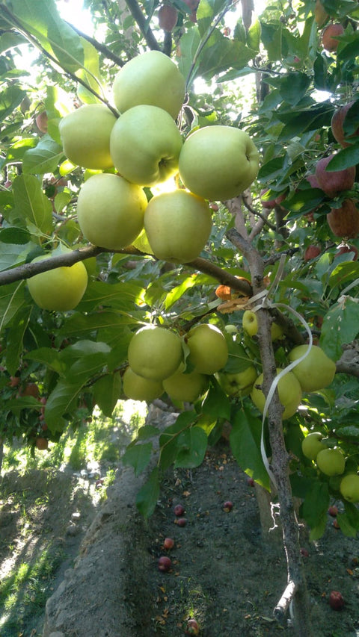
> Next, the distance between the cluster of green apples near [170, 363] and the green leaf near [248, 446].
About 0.185 metres apart.
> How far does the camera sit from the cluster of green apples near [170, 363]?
The cluster of green apples near [170, 363] sits about 0.626 metres away.
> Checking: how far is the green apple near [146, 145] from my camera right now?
0.435 metres from the camera.
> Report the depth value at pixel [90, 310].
0.698 metres from the camera.
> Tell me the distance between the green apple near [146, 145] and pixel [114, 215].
That's roughly 0.065 metres.
